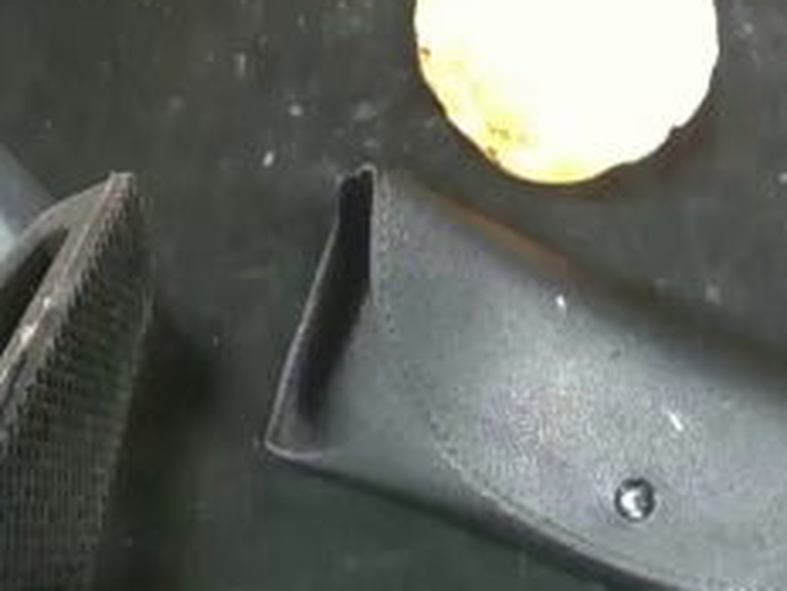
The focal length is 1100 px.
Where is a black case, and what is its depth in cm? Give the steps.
Position in the image: (625, 460)
Edges: (564, 556), (666, 323)
Apparent size = sqrt((666 - 564)^2 + (556 - 323)^2) = 254 px
Real size: about 5.9 cm
Distance from the camera = focal length * real size / apparent size = 1100 * 5.9 / 254 = 25.6 cm
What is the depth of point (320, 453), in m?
0.26
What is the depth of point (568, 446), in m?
0.25
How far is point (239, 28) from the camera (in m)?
0.29
